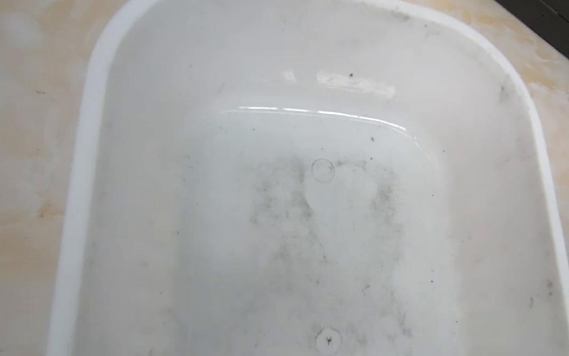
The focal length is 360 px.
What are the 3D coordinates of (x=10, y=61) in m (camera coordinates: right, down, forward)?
(-0.113, -0.044, 0.194)

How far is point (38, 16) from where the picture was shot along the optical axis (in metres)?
0.20

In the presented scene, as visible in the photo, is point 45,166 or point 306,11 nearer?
point 306,11

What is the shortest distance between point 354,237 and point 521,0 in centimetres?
19.9

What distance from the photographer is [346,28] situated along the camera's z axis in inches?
6.24

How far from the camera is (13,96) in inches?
7.45

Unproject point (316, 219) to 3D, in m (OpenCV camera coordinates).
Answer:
(0.017, 0.020, 0.181)

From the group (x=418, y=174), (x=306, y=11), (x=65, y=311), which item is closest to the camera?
(x=65, y=311)

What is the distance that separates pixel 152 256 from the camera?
0.17 meters

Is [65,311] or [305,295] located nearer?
[65,311]

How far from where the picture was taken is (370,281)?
173mm

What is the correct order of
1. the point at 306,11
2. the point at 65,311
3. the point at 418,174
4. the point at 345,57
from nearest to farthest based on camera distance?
1. the point at 65,311
2. the point at 306,11
3. the point at 345,57
4. the point at 418,174

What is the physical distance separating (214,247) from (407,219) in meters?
0.10

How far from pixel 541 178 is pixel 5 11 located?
24.2 cm

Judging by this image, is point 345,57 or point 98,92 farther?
point 345,57

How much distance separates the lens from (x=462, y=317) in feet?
0.55

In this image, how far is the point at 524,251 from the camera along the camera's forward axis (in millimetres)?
134

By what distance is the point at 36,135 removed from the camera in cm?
18.4

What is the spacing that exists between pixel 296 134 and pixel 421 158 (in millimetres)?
71

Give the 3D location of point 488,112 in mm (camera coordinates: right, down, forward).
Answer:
(95, -29, 159)

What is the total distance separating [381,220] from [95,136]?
125 millimetres

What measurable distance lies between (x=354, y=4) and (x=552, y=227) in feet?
0.37

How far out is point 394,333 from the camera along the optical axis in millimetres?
165
